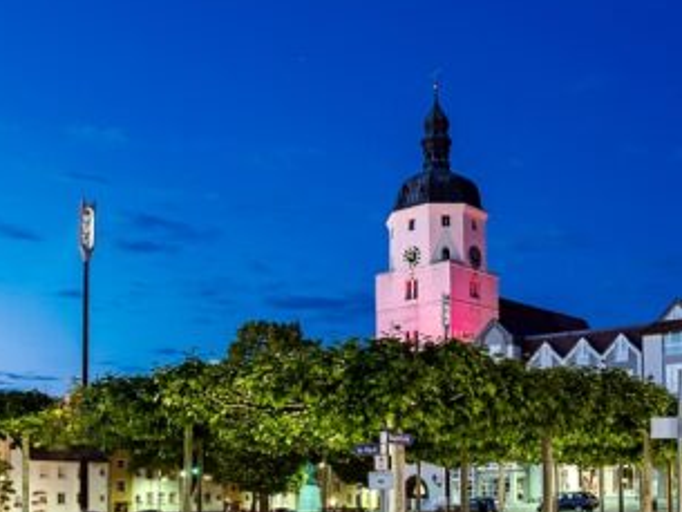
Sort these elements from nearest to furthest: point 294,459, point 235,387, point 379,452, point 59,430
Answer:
point 379,452 → point 235,387 → point 59,430 → point 294,459

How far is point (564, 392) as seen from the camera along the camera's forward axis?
34878mm

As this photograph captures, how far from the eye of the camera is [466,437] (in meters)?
31.2

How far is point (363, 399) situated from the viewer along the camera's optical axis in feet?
92.6

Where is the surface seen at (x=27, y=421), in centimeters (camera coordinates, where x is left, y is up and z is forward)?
(782, -415, 3728)

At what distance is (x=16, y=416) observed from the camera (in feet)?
123

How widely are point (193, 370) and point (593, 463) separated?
23.5 metres

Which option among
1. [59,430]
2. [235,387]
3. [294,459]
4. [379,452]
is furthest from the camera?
[294,459]

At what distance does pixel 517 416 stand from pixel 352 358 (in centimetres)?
495

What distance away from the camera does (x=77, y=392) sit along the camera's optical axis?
119 feet

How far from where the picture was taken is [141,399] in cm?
3455

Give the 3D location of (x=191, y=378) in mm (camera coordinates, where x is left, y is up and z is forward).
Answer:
(3256, -2682, 32256)

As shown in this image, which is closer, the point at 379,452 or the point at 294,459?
the point at 379,452

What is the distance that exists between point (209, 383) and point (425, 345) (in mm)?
5380

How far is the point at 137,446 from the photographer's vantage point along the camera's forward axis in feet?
126

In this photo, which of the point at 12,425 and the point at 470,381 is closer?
the point at 470,381

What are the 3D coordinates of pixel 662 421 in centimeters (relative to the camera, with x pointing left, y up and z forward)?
(-598, -308, 2712)

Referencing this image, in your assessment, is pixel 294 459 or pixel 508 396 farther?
pixel 294 459

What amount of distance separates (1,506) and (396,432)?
5269 cm

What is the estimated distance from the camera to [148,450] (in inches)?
1539

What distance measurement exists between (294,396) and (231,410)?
3.95 m

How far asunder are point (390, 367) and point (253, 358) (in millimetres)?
4323

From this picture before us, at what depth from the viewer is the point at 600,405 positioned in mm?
36827
